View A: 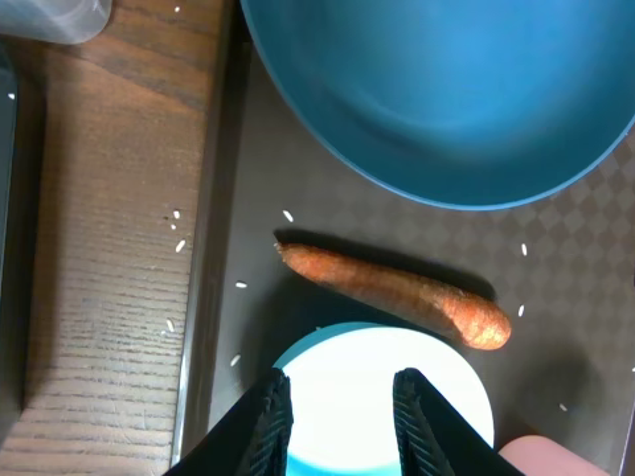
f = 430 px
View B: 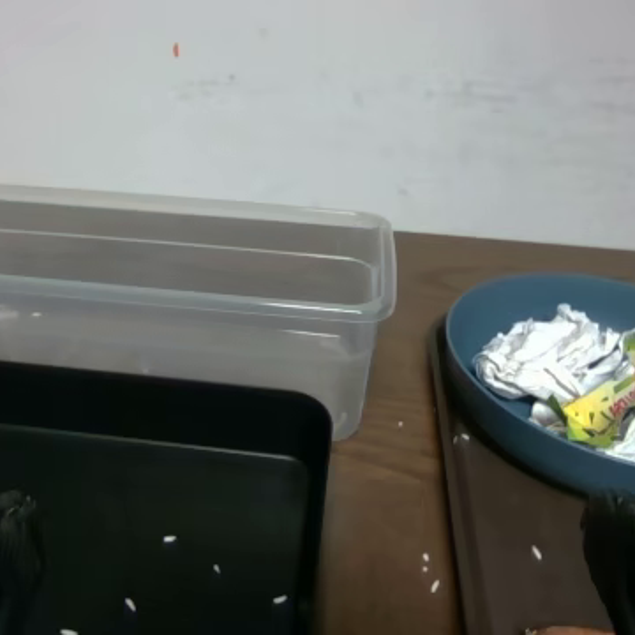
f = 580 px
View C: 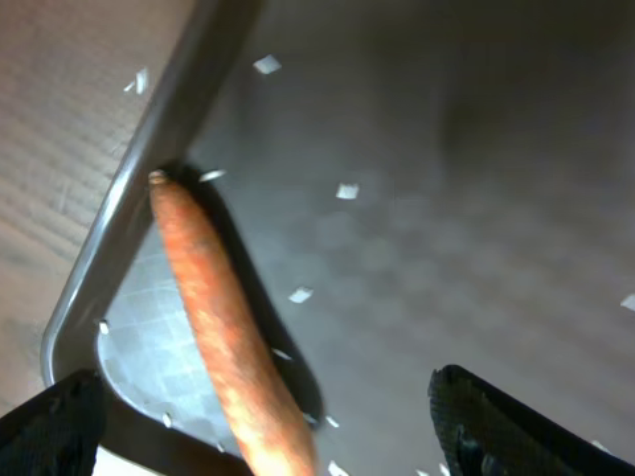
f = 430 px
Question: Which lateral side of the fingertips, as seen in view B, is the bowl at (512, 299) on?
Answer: Right

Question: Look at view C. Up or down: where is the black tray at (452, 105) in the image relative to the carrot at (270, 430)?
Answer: Up

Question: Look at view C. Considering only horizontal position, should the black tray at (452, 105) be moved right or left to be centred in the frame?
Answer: Left

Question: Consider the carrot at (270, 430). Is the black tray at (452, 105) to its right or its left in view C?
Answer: Right

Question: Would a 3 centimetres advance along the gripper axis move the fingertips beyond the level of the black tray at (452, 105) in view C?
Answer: No

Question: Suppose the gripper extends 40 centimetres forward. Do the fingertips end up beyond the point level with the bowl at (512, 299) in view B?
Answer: Yes

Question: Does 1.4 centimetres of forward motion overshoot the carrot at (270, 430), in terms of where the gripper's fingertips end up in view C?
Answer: No

